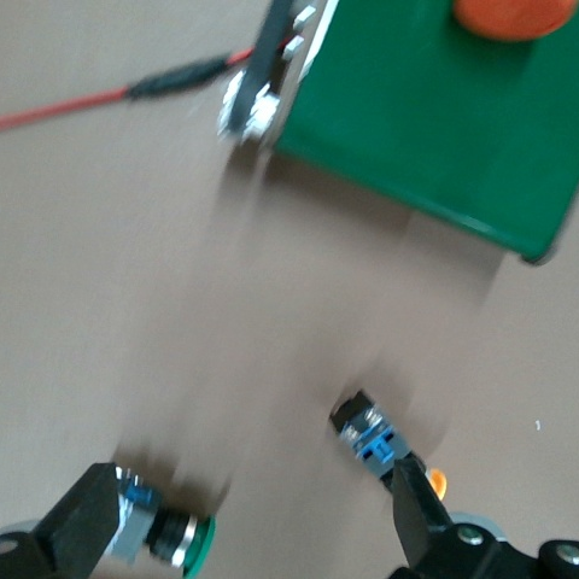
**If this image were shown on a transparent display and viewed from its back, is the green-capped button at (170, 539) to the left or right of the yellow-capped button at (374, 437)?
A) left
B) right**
B

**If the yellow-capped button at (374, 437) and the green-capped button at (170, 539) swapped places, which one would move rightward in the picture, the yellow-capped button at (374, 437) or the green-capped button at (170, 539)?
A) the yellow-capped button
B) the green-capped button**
B

